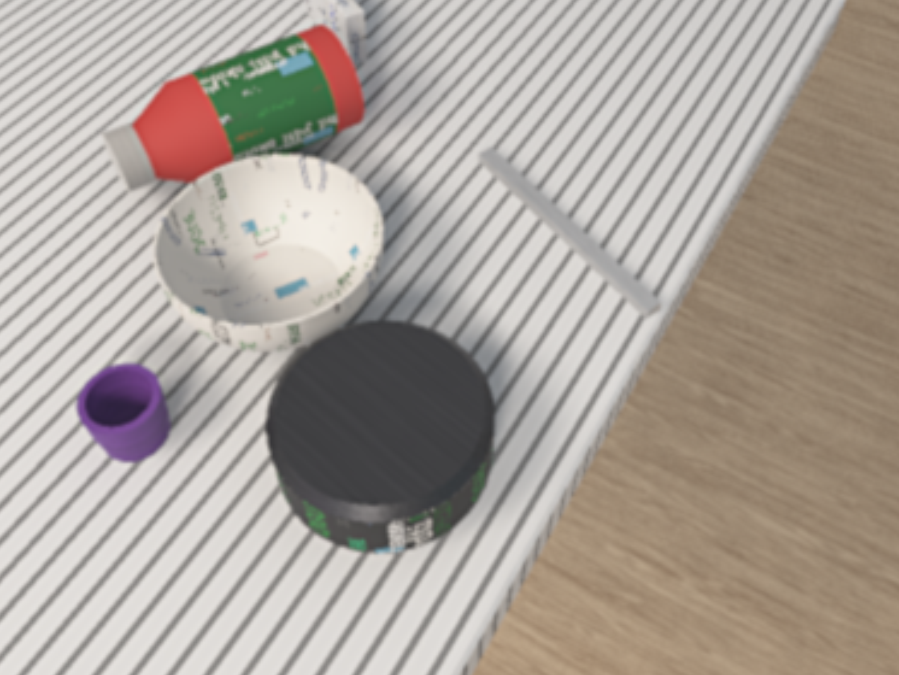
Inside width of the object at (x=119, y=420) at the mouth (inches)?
1
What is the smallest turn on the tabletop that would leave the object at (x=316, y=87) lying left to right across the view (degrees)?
32
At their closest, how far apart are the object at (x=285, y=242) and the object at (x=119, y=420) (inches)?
1
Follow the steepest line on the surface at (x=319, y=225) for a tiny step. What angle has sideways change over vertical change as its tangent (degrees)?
45
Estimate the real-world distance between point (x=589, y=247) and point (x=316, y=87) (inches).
6
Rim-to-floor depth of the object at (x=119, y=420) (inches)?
1
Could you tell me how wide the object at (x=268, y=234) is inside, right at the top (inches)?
4
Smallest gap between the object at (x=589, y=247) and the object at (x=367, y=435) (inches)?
3
